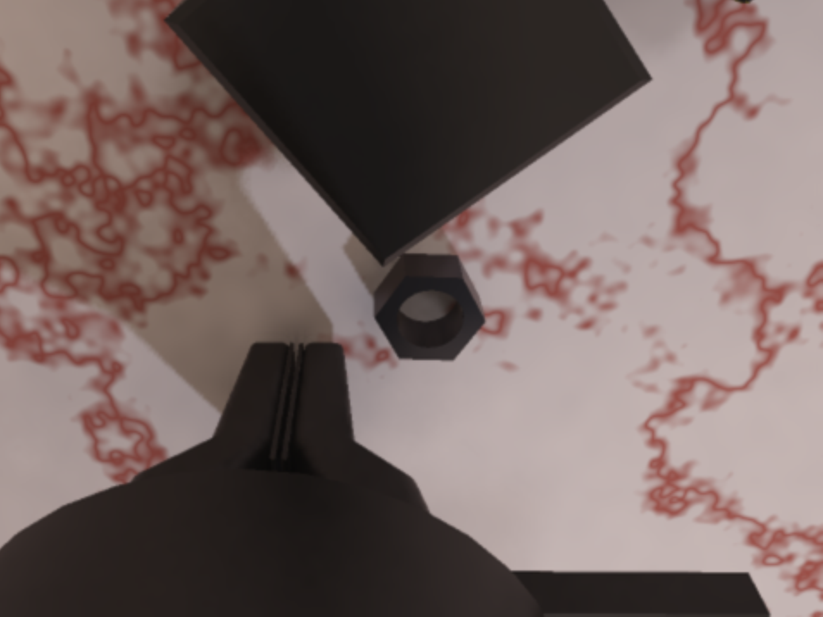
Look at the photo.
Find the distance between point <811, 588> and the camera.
That's 6 inches.
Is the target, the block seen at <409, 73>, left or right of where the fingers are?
Right for the block seen at <409, 73>.
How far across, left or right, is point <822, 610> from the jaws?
It comes to 4 inches to the right.
